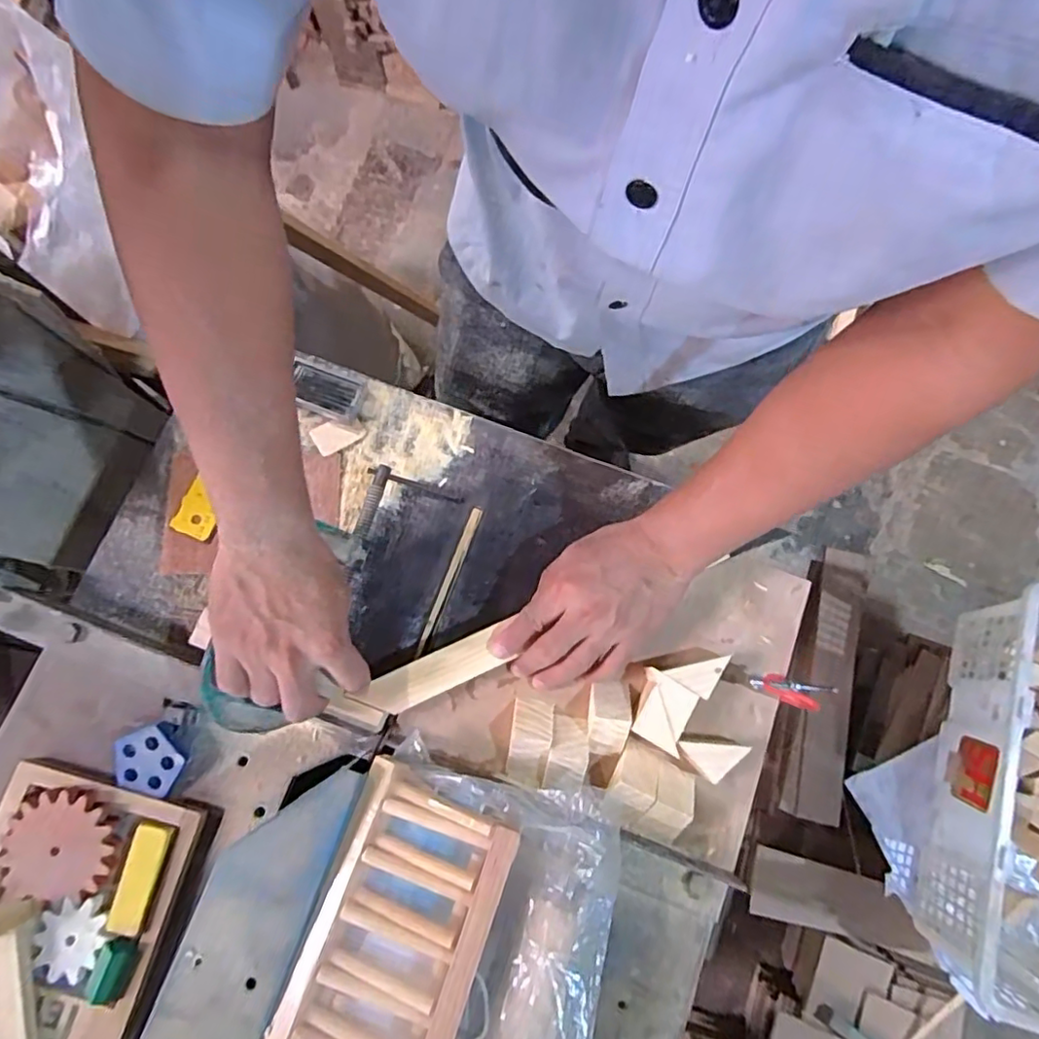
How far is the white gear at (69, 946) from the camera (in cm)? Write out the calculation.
Edge pixels: (69, 898), (69, 986)
Real size: about 6.8 cm
Size in the image = 986 - 898 = 88 px
Focal length: about 610 px
Distance = focal length * real size / size in the image = 610 * 6.8 / 88 = 47.1 cm
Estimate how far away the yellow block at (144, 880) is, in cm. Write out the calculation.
Edge pixels: (157, 822), (119, 937)
Real size: about 9.4 cm
Size in the image = sqrt((157 - 119)^2 + (937 - 822)^2) = 121 px
Distance = focal length * real size / size in the image = 610 * 9.4 / 121 = 47.4 cm
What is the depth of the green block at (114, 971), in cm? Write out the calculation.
Edge pixels: (125, 938), (99, 1006)
Real size: about 5.5 cm
Size in the image = sqrt((125 - 99)^2 + (1006 - 938)^2) = 73 px
Distance = focal length * real size / size in the image = 610 * 5.5 / 73 = 46.0 cm
